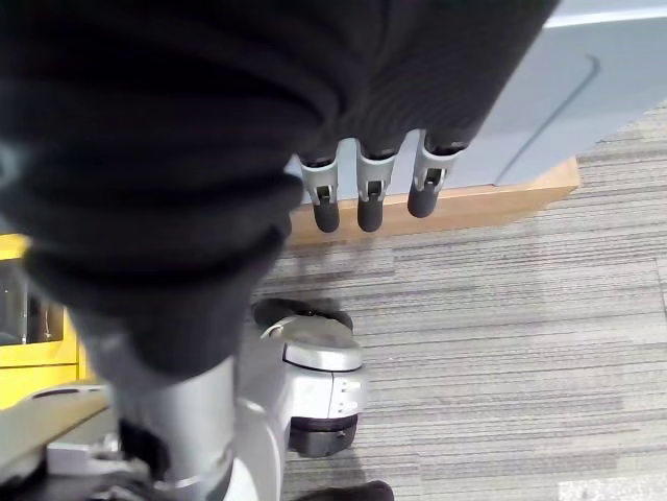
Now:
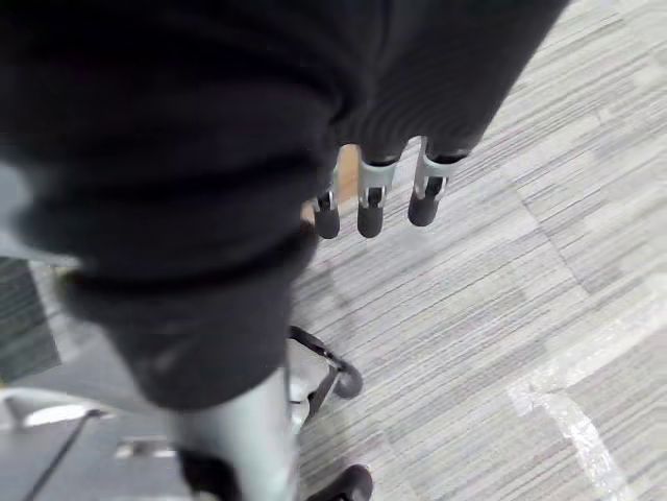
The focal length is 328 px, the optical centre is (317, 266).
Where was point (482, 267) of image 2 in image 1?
[590, 357]
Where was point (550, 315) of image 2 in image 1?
[637, 435]
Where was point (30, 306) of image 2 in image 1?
hidden
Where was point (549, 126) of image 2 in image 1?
out of view
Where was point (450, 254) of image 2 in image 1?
[563, 329]
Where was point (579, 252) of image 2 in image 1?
out of view
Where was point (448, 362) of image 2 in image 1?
[512, 434]
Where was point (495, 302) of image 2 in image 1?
[588, 397]
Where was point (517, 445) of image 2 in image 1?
out of view
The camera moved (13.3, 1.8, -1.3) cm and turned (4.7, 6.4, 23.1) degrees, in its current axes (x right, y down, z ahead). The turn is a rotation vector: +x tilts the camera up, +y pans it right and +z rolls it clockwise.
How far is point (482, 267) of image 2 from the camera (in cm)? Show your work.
In image 1: (590, 357)
Lens distortion: small
With the camera's turn undone = (590, 357) rotated by (-4.7, -6.4, -23.1) degrees = (554, 276)
Disparity in x = 554 - 482 = 72 px
Pixels from centre = 554 - 317 = 237 px
Depth = (focal length × move right - pixels from centre × move ahead) / disparity = (328 × 13.3 - 237 × (-1.3)) / 72 = (4362.4 - (-308.1)) / 72 = 4670.5 / 72 = 64.9 cm
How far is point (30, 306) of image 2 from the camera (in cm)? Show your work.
In image 1: hidden, so can't triangulate
Depth ≈ 61.5 cm
